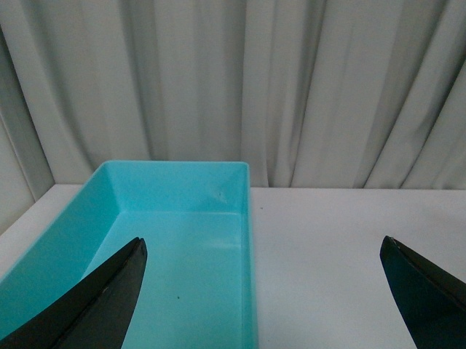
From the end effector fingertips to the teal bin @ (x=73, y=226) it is 373 mm.
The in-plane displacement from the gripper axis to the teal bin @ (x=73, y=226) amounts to 227 mm left and 185 mm down.
